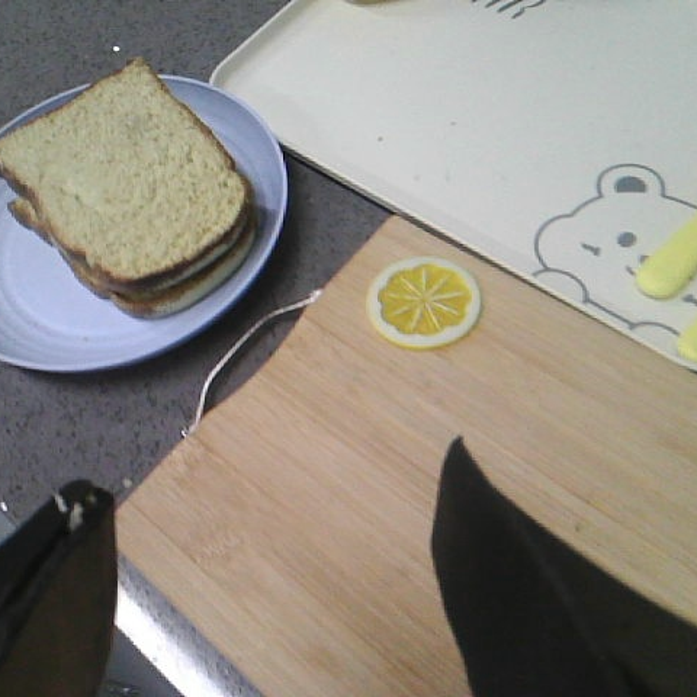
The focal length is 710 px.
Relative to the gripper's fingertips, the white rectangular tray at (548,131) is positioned 17cm right, 3cm up and 36cm forward.
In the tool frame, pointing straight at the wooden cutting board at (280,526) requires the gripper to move down.
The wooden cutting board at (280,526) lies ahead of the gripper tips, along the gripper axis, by 18cm.
